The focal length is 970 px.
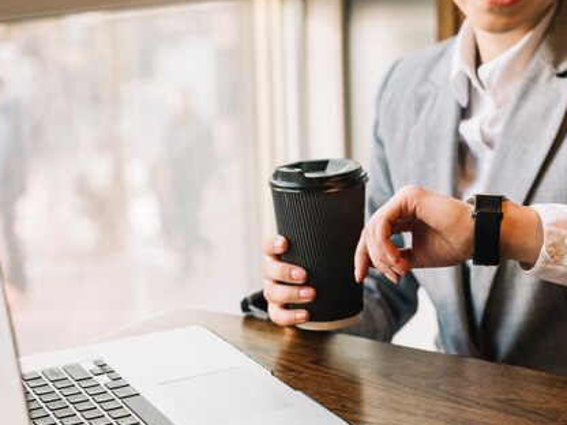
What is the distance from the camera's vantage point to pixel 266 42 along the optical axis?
2.30 metres

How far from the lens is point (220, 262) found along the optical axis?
2331 millimetres

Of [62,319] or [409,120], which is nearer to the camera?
[409,120]

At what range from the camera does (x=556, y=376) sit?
107cm

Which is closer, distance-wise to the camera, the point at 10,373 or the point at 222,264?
the point at 10,373

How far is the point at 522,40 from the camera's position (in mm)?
1435

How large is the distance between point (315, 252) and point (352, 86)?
4.23 feet

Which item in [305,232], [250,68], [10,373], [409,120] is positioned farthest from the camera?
[250,68]

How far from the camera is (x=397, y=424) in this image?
986mm

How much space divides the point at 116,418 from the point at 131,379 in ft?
0.36

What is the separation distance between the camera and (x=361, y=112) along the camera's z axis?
7.87ft

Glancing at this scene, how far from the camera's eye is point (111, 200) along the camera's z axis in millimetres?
2039

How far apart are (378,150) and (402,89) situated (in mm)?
110

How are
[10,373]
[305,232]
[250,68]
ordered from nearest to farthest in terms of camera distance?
1. [10,373]
2. [305,232]
3. [250,68]

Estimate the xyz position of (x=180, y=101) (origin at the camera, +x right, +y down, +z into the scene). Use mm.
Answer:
(-231, -249, 2187)

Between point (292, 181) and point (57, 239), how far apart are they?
920 millimetres

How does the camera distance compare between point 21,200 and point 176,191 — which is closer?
point 21,200

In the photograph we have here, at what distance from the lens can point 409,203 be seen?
1087 millimetres

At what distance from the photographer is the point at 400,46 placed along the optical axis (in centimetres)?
233

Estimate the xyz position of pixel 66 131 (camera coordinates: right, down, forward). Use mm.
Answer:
(-427, -159, 1919)

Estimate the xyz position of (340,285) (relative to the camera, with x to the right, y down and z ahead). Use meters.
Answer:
(0.07, 0.09, 1.18)

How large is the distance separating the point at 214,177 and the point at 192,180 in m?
0.07

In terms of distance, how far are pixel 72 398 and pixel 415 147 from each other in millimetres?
720
